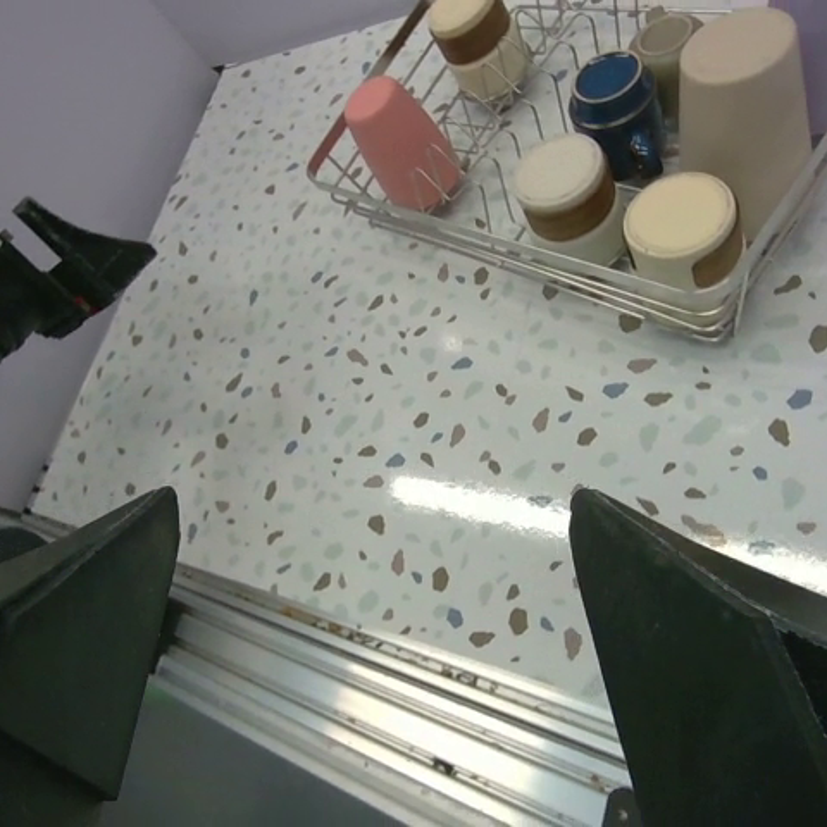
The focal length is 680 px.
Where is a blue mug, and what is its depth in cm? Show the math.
Pixel: (615, 104)
Edge pixels: (603, 54), (628, 177)
Size in the image = sqrt((628 - 603)^2 + (177 - 54)^2) = 126 px
True size ≈ 9.1 cm
Depth = focal length * true size / size in the image = 680 * 9.1 / 126 = 49.1 cm
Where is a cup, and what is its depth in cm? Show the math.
Pixel: (409, 155)
Edge pixels: (358, 89), (442, 200)
Size in the image = sqrt((442 - 358)^2 + (200 - 89)^2) = 139 px
True size ≈ 12.2 cm
Depth = focal length * true size / size in the image = 680 * 12.2 / 139 = 59.7 cm
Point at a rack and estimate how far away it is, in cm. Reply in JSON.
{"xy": [569, 33], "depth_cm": 67.6}
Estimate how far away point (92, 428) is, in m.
0.841
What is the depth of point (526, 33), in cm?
71.0
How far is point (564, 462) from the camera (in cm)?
51.1
